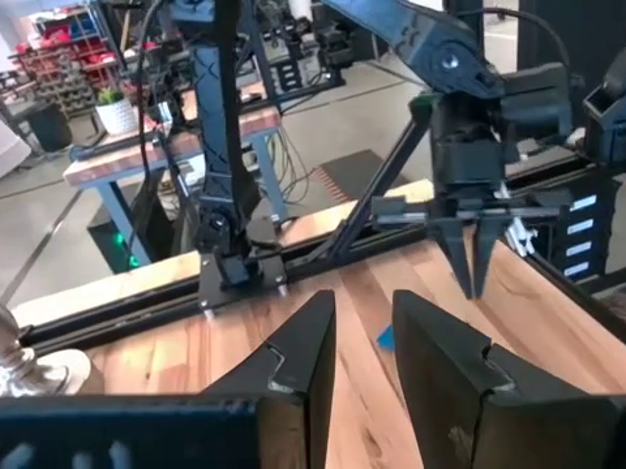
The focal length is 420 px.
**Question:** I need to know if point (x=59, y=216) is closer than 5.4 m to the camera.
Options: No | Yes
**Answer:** Yes

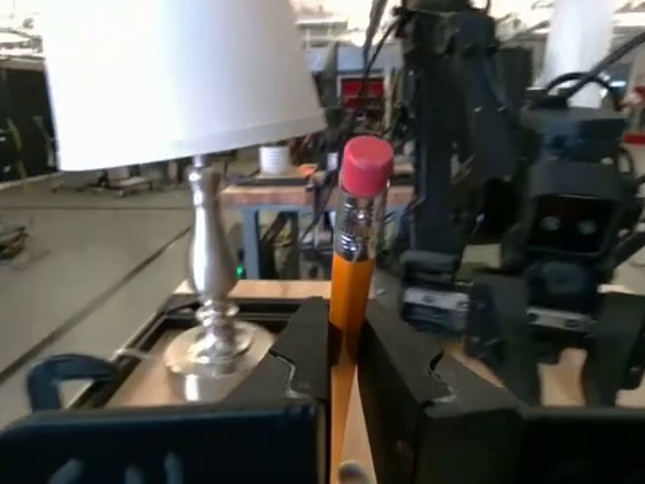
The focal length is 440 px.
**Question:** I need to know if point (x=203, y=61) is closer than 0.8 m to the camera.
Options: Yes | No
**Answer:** Yes

